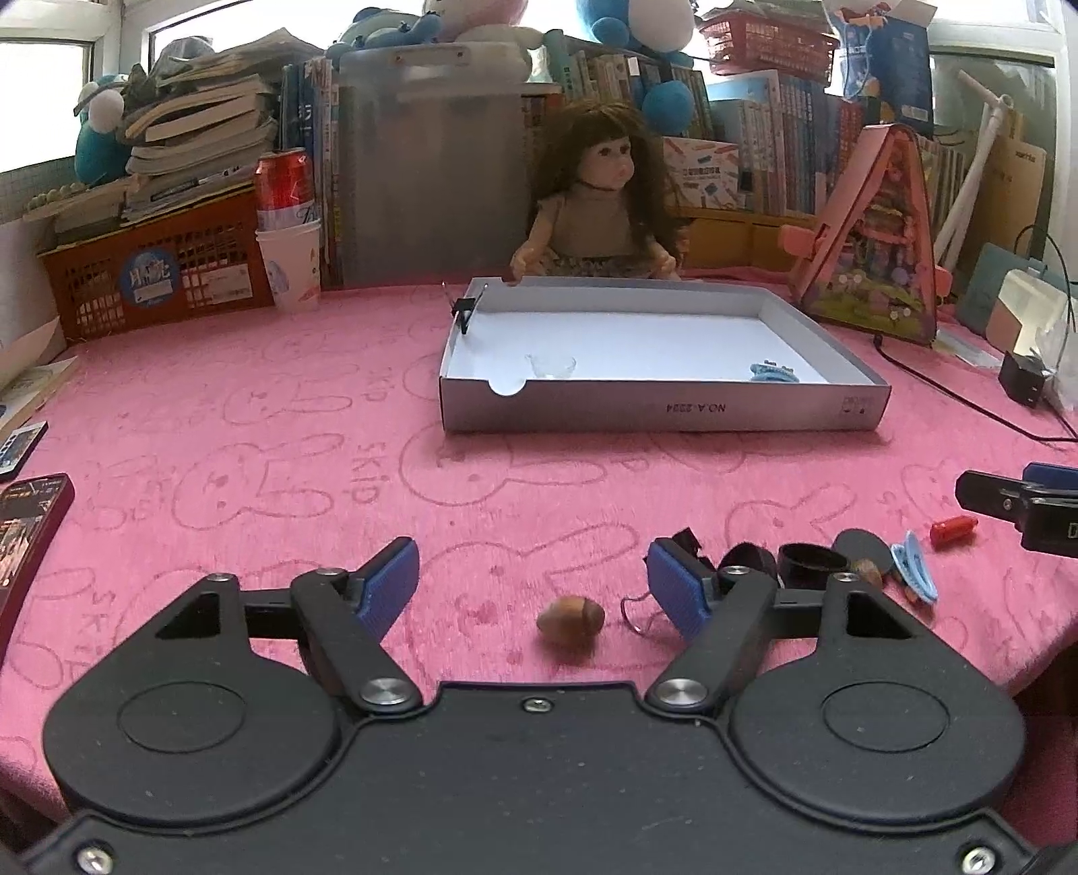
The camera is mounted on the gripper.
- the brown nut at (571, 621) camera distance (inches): 6.5
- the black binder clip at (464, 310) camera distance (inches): 15.1
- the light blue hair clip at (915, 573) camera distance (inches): 6.9
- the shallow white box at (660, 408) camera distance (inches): 11.2
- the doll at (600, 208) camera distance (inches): 20.4
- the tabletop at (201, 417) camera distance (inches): 12.1
